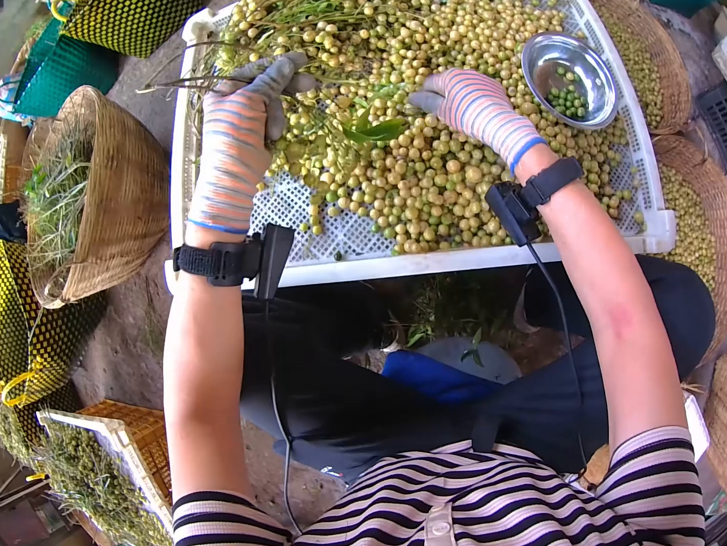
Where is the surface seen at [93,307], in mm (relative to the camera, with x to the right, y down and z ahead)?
(-1009, 122, 854)

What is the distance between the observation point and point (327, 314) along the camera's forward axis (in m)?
0.602

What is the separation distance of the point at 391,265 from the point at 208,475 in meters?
0.313

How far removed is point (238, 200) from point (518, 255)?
1.110ft

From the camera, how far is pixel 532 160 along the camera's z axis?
24.6cm

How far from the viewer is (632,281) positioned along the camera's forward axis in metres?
0.198

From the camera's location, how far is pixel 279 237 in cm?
27.9

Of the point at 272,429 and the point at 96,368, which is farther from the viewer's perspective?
the point at 96,368

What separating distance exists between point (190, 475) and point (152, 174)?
75.5 cm

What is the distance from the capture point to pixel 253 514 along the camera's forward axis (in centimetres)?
18.3

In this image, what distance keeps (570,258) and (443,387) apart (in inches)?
13.87

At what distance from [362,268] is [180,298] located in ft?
0.769

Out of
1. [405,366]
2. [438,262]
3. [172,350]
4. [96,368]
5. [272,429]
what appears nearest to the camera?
[172,350]

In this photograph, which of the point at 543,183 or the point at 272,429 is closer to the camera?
the point at 543,183

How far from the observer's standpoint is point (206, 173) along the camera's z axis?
0.689 feet

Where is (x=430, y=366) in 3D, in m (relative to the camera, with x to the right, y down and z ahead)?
(0.118, 0.165, 0.532)

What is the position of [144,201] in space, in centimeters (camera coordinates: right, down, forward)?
(-54.6, -18.1, 63.6)

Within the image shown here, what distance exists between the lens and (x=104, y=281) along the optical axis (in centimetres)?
61.5

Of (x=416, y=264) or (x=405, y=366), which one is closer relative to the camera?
(x=416, y=264)

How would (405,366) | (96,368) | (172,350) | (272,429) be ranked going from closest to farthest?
(172,350), (272,429), (405,366), (96,368)

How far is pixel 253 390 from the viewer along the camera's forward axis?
324 mm

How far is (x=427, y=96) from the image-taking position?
12.48 inches

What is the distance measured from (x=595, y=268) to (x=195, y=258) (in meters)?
0.334
